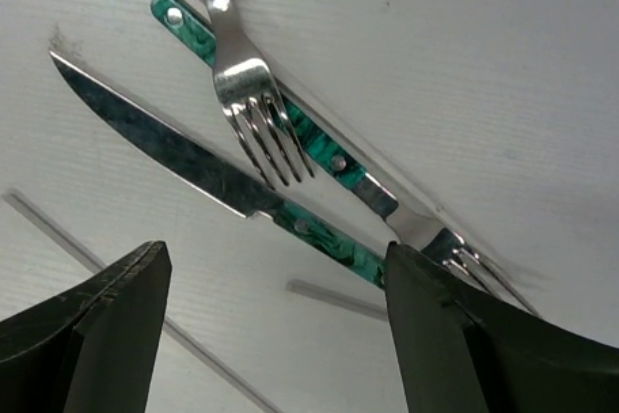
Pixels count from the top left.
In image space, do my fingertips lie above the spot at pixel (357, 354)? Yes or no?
Yes.
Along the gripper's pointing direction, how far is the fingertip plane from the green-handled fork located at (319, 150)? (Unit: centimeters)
7.8 cm along the approach axis.
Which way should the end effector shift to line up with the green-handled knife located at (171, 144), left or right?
That's left.
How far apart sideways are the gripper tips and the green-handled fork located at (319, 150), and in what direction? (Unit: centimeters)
Just about 1.9 cm to the right.
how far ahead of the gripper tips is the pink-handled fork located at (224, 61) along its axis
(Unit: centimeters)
Something like 10.2 cm.
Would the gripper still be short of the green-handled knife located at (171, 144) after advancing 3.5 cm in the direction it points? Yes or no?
yes
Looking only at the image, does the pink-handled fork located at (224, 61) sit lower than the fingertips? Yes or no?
No.
